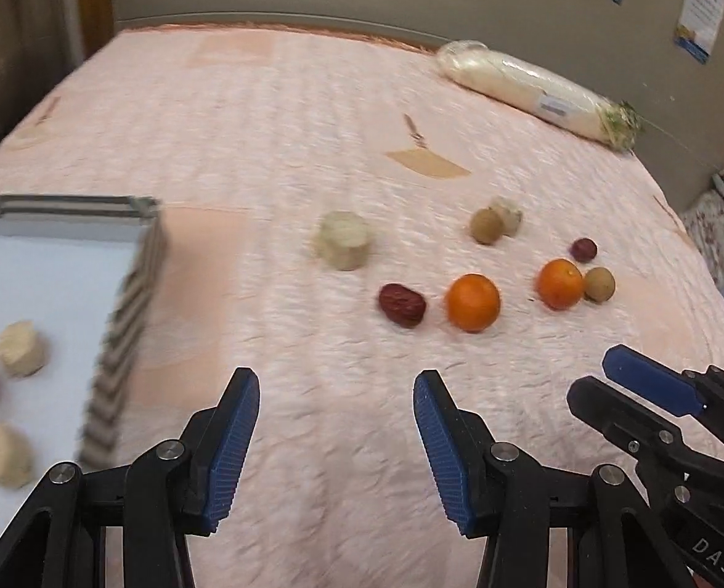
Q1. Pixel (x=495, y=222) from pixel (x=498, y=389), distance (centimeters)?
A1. 11.7

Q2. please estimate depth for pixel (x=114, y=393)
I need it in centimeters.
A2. 13.4

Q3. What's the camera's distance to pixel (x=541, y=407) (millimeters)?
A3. 195

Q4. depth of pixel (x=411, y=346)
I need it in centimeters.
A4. 20.1

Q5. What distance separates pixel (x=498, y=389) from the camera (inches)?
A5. 7.7

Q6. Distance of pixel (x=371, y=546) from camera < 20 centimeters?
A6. Yep

